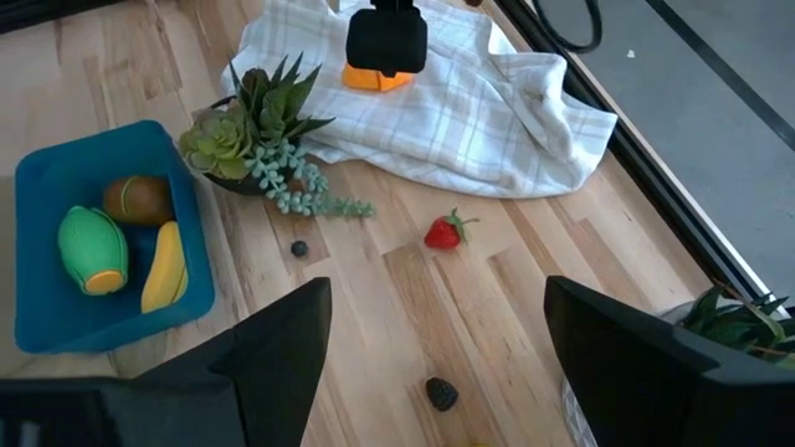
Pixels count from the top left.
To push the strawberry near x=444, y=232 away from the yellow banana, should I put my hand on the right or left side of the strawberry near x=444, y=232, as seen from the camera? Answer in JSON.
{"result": "left"}
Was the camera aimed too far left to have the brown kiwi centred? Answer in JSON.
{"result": "no"}
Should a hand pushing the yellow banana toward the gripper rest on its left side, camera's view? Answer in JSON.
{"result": "yes"}
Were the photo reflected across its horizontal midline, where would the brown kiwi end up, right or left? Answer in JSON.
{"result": "left"}
